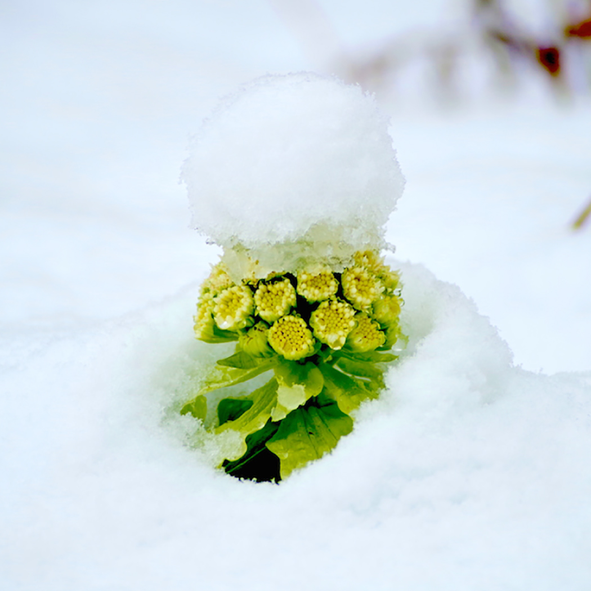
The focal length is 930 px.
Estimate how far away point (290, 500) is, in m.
0.21
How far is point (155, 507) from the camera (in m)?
0.21
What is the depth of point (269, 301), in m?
0.23
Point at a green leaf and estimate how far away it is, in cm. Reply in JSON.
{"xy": [308, 434], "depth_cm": 23.5}
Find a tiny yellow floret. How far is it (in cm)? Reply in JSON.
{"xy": [332, 322], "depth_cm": 22.4}
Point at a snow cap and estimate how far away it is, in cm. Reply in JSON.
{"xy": [294, 174], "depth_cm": 21.3}
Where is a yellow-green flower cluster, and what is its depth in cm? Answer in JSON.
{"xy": [304, 309], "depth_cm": 23.2}
